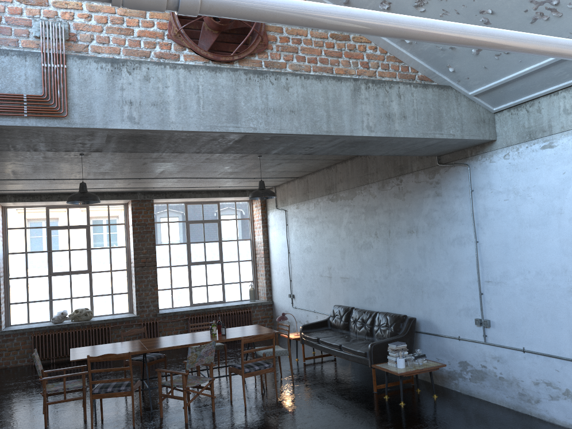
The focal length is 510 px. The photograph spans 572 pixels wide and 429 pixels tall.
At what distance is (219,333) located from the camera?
835 centimetres

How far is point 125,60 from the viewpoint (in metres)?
4.77

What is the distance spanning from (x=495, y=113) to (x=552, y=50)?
4374mm

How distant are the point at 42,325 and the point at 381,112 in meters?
9.84

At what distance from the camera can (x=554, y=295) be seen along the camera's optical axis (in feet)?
19.1

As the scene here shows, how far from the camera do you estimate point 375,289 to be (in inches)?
364

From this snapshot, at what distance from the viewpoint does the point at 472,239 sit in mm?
6973

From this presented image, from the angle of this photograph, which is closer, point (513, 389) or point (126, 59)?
point (126, 59)

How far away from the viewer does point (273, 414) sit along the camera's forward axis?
6865 millimetres

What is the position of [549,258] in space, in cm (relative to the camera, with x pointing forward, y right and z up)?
(586, 304, -50)

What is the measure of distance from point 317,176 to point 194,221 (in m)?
4.45

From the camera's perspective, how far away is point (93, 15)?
15.7 feet

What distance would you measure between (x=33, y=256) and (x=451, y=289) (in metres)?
9.99

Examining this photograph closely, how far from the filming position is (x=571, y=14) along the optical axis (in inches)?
182

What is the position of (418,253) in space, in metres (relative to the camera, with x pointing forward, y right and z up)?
(8.06, 2.10, -0.62)

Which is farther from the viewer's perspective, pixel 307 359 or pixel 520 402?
pixel 307 359

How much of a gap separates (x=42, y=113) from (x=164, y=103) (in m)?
1.07

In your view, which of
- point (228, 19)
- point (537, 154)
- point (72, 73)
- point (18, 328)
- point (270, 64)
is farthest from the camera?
point (18, 328)

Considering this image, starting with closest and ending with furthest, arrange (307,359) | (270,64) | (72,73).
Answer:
(72,73) < (270,64) < (307,359)

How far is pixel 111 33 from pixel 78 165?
4.50 metres

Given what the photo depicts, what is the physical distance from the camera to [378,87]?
587 centimetres

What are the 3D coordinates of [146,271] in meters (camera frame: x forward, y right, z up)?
(12.76, -3.50, -1.42)

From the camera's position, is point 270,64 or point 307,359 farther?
point 307,359
